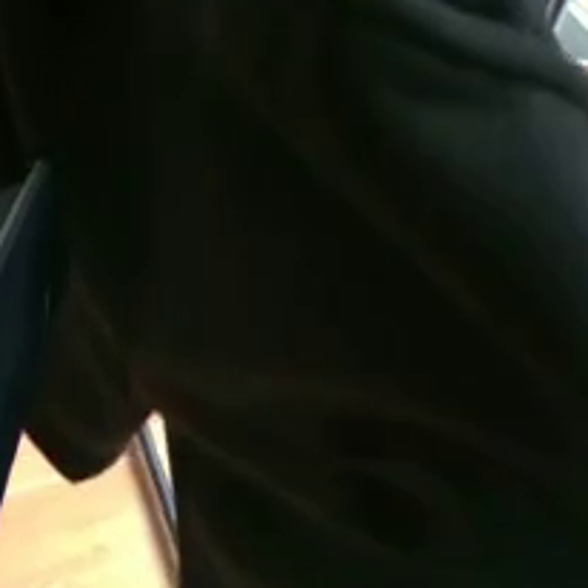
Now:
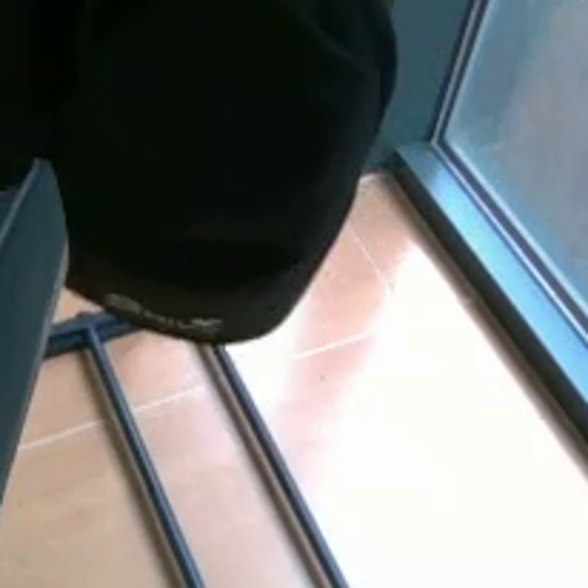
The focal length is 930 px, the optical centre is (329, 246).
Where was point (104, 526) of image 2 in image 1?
[123, 551]
